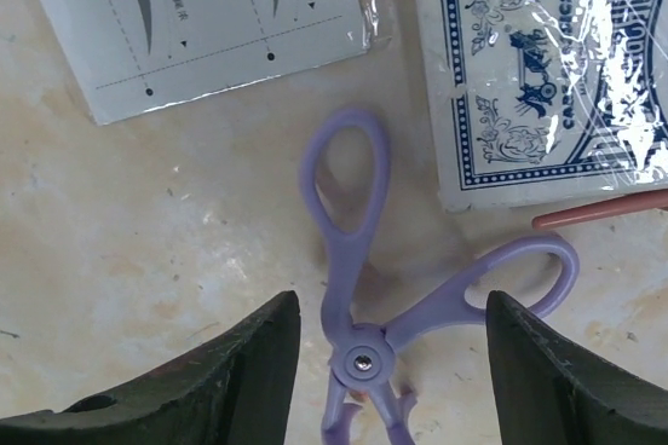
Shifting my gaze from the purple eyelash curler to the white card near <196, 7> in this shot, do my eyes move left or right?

Left

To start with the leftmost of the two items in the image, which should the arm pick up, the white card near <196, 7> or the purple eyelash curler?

The white card

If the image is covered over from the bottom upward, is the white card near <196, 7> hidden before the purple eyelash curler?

No

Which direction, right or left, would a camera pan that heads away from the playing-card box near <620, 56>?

Left

